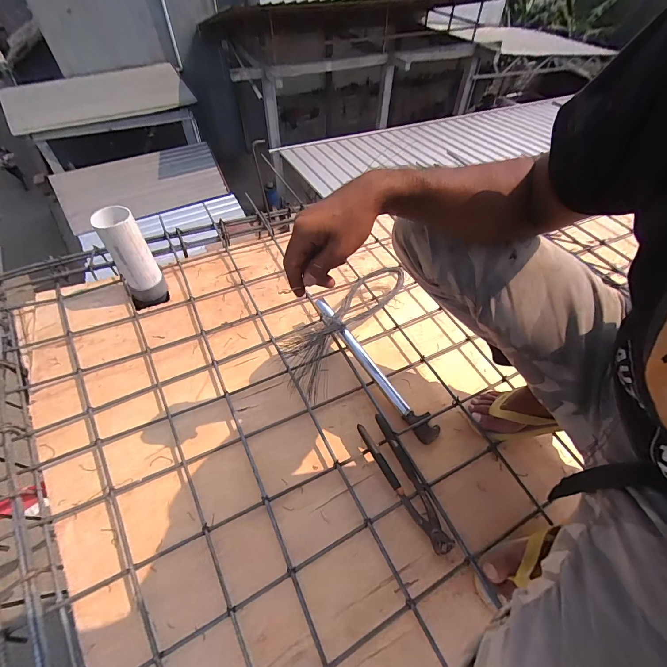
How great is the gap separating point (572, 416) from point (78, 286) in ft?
3.557

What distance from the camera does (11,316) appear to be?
802mm

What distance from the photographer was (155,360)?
0.717 metres

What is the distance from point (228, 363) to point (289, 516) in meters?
0.333

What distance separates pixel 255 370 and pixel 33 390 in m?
0.433

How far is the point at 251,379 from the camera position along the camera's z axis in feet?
2.293

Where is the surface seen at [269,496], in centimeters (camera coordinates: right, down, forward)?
(-10.6, 26.9, 55.2)

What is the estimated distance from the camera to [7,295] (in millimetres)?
809

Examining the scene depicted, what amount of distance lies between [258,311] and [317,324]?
0.474 feet

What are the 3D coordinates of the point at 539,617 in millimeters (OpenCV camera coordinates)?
(150, 207, 243)

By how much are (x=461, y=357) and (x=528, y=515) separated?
31.9 cm

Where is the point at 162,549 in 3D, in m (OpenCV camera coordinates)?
(-0.254, 0.321, 0.497)

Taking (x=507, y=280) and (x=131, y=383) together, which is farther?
(x=131, y=383)

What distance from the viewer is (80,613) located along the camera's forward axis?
0.459m

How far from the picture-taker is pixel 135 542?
505 mm

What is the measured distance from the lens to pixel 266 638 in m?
0.450

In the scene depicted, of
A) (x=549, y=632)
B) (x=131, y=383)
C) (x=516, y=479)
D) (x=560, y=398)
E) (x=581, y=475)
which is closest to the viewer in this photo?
(x=549, y=632)

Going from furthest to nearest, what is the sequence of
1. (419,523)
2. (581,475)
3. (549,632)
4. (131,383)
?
(131,383), (419,523), (581,475), (549,632)

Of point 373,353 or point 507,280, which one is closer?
point 507,280

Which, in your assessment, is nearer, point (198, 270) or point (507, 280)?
point (507, 280)

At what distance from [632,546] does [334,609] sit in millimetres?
380

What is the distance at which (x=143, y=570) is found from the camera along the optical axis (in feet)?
1.605

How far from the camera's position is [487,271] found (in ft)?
1.429
